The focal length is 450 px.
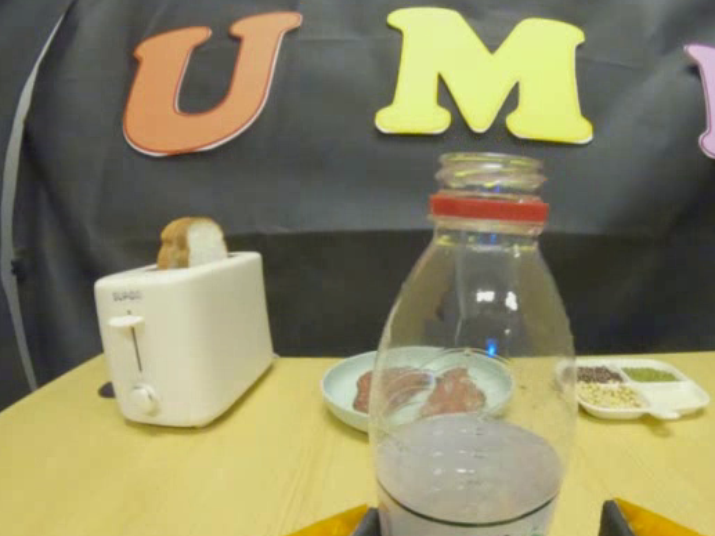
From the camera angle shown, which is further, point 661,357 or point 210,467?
point 661,357

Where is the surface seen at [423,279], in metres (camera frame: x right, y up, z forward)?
(0.016, -0.003, 0.112)

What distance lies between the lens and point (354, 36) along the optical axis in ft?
2.142

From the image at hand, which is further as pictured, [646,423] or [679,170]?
[679,170]

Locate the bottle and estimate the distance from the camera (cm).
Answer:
[473, 422], 9.7 cm

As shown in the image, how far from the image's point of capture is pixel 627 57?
24.81 inches

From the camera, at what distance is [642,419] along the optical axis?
336 mm

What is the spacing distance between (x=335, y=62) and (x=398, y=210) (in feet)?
0.984

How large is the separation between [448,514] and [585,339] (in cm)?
62.2

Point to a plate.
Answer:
(350, 383)

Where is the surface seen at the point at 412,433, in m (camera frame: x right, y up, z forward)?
(0.012, -0.046, 0.104)

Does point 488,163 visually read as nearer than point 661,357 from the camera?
Yes

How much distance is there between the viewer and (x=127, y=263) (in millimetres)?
654

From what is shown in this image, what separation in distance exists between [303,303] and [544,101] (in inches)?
19.80

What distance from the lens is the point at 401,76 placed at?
0.641 m

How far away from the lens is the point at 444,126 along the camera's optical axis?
0.633 m

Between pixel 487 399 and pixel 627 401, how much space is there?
0.373 m

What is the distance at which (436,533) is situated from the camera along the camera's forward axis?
102 mm

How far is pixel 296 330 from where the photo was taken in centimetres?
63.4
